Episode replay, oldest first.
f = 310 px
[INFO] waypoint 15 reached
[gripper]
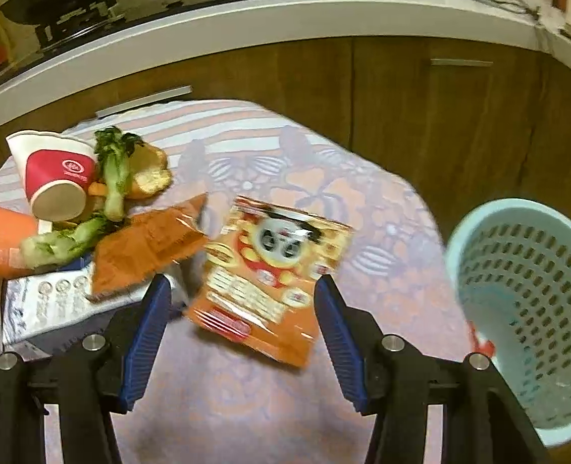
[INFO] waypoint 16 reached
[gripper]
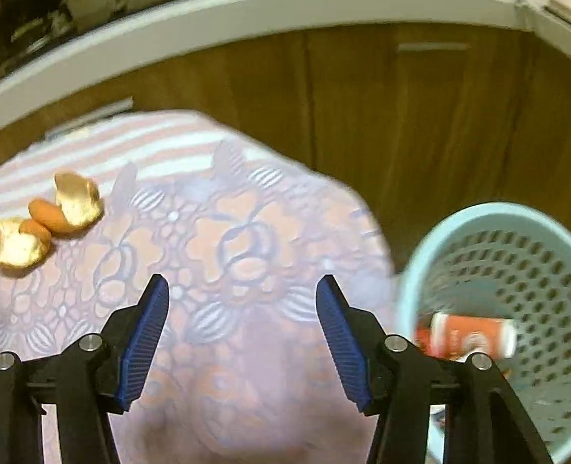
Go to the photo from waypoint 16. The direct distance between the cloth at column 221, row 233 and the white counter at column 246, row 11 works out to 246mm.
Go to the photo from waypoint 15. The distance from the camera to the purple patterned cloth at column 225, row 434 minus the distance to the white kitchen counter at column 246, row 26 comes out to -171mm.
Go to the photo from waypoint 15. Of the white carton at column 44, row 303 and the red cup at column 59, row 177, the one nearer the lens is the white carton.
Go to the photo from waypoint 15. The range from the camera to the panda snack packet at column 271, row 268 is 192mm.
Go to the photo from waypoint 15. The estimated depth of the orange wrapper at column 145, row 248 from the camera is 163mm.
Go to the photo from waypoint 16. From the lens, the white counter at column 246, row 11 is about 274mm away.
